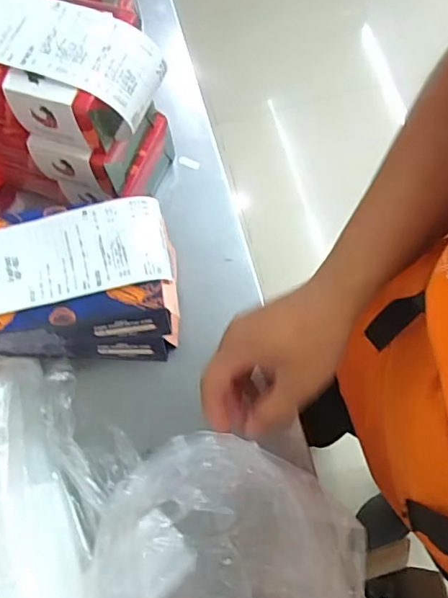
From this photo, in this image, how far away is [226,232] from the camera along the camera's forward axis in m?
0.615

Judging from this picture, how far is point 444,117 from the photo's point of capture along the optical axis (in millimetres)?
388

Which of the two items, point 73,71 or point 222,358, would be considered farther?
point 73,71

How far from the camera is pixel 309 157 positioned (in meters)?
1.785

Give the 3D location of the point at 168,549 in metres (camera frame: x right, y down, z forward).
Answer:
(-0.051, 0.231, 0.482)

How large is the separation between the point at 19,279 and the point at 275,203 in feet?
4.736

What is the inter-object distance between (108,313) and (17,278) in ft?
0.279

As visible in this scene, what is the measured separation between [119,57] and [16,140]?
0.138m

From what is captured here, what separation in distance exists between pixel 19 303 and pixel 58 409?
12.3 centimetres

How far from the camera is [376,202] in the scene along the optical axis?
40.3 cm

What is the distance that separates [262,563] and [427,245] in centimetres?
31.1

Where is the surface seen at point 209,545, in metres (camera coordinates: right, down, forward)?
(-0.013, 0.225, 0.476)

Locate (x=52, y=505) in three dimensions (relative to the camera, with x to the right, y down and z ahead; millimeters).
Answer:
(-162, 196, 498)

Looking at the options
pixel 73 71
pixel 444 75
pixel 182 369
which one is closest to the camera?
pixel 444 75

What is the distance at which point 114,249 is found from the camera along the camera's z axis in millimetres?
464

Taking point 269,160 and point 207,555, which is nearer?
point 207,555

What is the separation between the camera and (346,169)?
5.984 feet

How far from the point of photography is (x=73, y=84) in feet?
1.460

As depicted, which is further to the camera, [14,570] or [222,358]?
[14,570]

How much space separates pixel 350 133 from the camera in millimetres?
1769

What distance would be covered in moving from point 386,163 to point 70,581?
0.450 meters

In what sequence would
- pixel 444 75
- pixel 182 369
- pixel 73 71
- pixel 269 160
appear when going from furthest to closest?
pixel 269 160, pixel 182 369, pixel 73 71, pixel 444 75

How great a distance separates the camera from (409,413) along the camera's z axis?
40.6 centimetres
